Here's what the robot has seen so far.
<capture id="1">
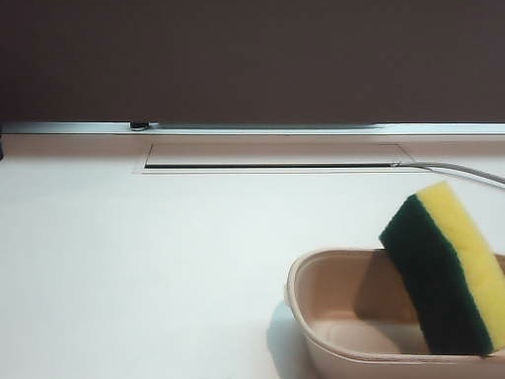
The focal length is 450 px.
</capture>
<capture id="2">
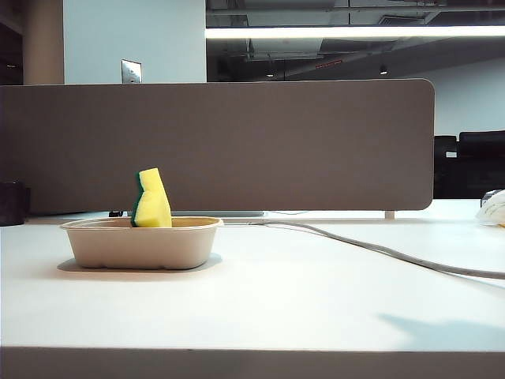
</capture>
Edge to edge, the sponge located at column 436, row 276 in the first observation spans 63 millimetres.
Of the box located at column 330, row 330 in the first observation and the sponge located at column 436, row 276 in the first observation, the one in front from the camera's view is the sponge.
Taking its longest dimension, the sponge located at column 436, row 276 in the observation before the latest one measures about 103 millimetres.
